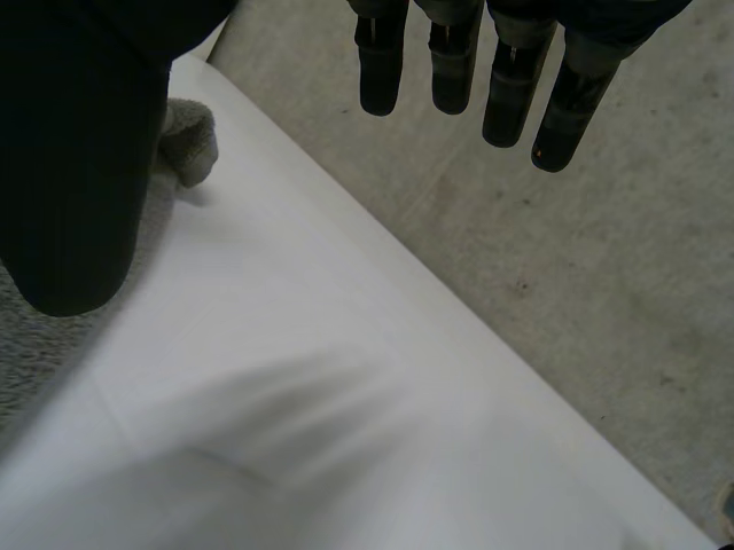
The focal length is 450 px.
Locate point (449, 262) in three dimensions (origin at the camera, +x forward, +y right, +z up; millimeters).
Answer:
(688, 131, 13)

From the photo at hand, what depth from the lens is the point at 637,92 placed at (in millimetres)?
561

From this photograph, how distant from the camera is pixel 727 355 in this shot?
517 mm

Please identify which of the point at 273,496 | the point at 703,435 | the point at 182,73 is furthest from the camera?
the point at 182,73

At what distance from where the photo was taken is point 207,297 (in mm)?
298

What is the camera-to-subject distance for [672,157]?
1.781 ft

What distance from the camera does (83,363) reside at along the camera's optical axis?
0.670ft

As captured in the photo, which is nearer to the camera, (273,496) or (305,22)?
(273,496)

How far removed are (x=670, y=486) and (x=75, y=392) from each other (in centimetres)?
64.7

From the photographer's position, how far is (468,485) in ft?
1.013

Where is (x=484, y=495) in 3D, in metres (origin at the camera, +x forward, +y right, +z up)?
(0.310, 0.084, -0.155)

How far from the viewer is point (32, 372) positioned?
184 millimetres

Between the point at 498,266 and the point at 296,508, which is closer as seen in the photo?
the point at 296,508

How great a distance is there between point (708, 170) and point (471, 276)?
311mm

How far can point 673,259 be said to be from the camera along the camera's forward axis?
1.781 ft

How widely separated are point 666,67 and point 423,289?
0.402 metres

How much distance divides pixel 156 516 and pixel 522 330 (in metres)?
0.553
